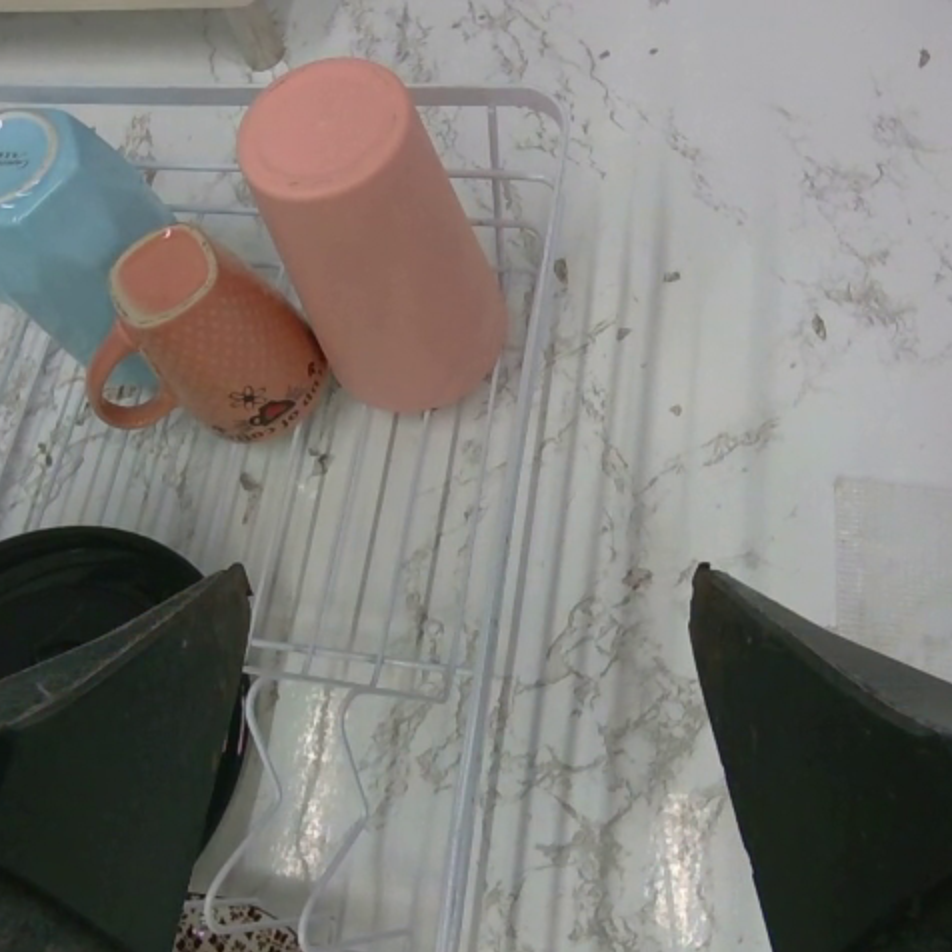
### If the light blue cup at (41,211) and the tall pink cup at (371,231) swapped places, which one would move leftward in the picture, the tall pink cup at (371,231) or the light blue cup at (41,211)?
the tall pink cup

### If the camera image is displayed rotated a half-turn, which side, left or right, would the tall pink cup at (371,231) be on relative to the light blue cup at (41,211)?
left

